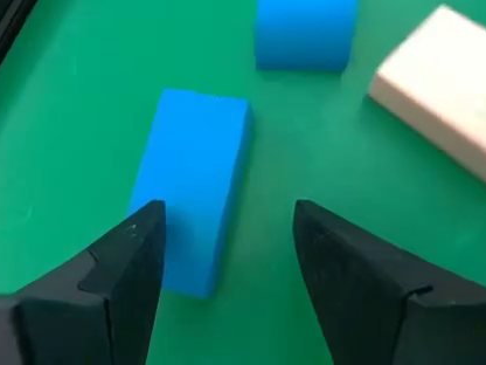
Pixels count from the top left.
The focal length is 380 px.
(1) Need depth of the cream bar at (480, 102) from the camera. Tell me briefly.
Solution: The camera is 98 mm from the cream bar at (480, 102).
(2) Needed: the hand-frame displacement taking the fingertips to the blue bar block at (194, 185). Tell me briefly.
Solution: Roughly 11 mm left, 10 mm up and 5 mm forward.
(3) Tell me how to nudge the arm so it's aiming right at the cream bar at (480, 102). Tell me briefly.
Solution: 64 mm right and 35 mm up should do it.
